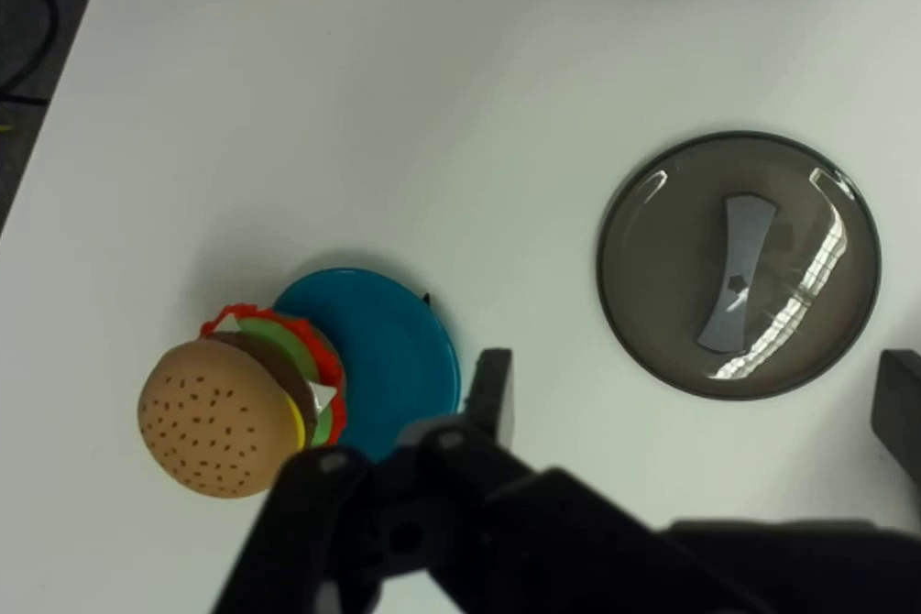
Query: If this camera image were flipped horizontally once, which side of the plastic-looking toy hamburger would the lid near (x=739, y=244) be on: left or right?
Result: Left
Query: To move the lid farther from the frame's centre, would a right or left pan of the camera help?
Result: Left
Query: Which side edge of the image is the plastic-looking toy hamburger close to, left or right?
Result: Left
